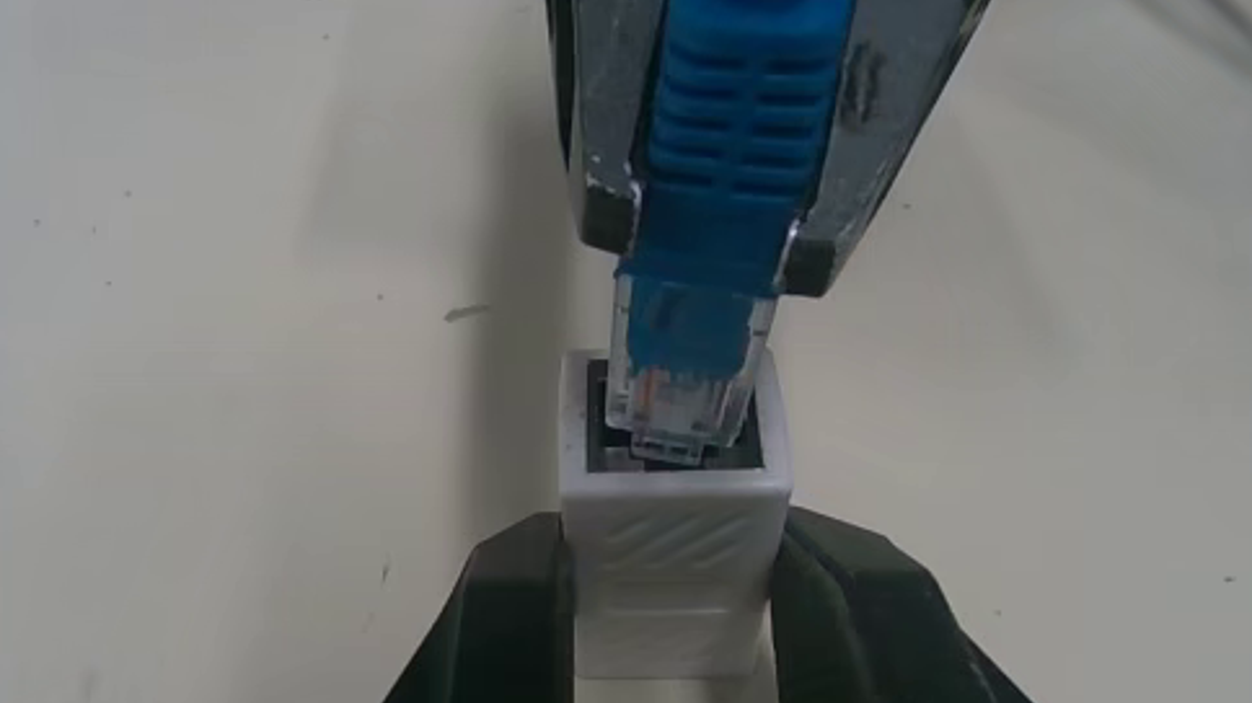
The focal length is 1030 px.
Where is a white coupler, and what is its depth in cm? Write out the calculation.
Position in the image: (673, 541)
Edges: (560, 515), (787, 515)
Apparent span = 787 - 560 = 227 px
True span ≈ 2.0 cm
Distance = focal length · true span / apparent span = 1030 · 2.0 / 227 = 9.1 cm
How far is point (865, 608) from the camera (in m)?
0.076
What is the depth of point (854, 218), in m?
0.067
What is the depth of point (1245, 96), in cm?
18.6
